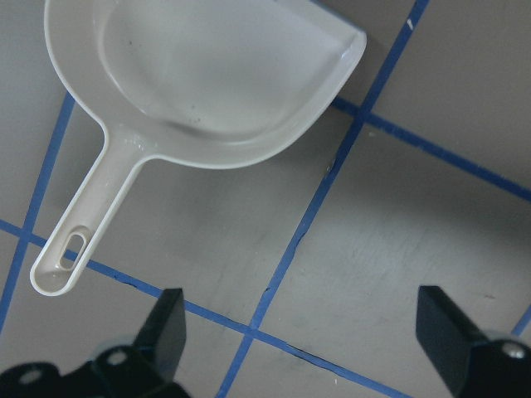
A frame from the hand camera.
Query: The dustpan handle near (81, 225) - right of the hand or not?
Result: No
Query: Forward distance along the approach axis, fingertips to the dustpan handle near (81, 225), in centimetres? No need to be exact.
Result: Around 12 cm
